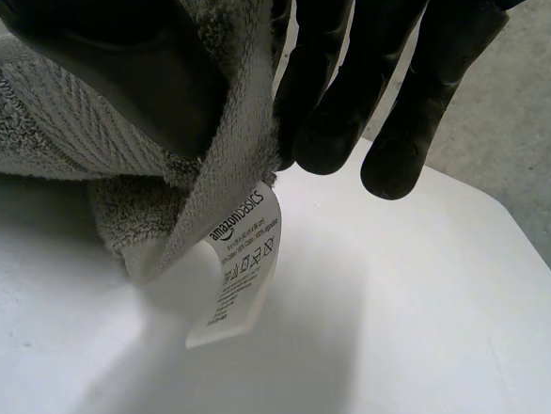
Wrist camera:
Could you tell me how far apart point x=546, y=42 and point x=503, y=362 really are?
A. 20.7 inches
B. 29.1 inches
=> A. 20.7 inches
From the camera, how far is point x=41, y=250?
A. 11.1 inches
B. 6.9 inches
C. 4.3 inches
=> B. 6.9 inches
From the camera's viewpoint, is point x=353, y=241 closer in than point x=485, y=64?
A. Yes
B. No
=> A. Yes
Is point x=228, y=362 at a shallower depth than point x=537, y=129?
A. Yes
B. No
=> A. Yes
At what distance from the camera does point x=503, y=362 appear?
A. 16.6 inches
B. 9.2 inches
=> B. 9.2 inches
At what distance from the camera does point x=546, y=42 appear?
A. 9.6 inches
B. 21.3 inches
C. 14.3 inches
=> B. 21.3 inches
